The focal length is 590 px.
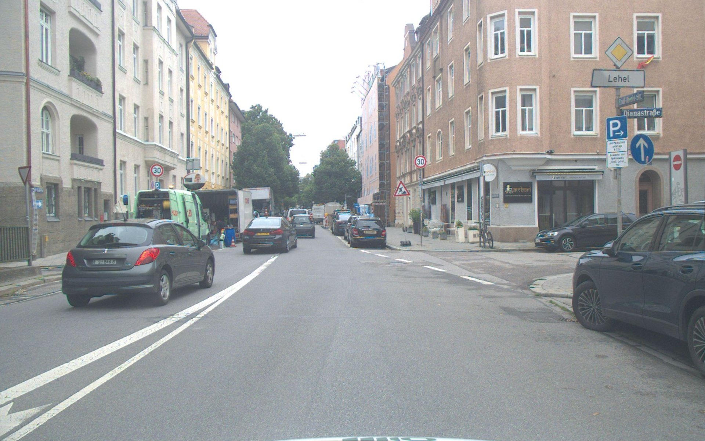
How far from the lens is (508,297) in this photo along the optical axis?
11317mm

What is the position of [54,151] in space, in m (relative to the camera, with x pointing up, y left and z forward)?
(2.65, 12.99, 25.35)

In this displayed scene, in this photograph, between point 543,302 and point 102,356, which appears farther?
point 543,302

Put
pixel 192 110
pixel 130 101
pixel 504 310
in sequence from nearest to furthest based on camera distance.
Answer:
pixel 504 310 < pixel 130 101 < pixel 192 110

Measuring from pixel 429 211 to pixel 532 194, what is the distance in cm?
1677

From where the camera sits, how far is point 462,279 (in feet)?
47.3

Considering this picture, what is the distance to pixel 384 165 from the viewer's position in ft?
231

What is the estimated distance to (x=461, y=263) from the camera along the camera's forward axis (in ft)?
61.0

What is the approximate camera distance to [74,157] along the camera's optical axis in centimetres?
2677

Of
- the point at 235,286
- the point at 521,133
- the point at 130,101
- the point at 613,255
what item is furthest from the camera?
the point at 130,101

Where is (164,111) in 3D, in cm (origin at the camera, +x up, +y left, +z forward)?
(695, 1339, 4091)

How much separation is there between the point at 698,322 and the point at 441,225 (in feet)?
97.9

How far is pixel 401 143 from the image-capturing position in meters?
56.3

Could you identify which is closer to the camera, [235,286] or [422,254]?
[235,286]

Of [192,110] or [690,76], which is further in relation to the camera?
[192,110]

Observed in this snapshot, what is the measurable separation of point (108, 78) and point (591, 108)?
80.9 ft

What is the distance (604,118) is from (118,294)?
2451 centimetres

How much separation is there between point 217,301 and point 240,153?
2527 inches

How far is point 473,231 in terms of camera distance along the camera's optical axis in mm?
28492

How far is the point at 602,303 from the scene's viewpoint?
818 centimetres

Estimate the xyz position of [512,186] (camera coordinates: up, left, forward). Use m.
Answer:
(1.33, -7.14, 27.50)

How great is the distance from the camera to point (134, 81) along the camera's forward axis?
1427 inches

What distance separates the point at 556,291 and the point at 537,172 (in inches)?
648
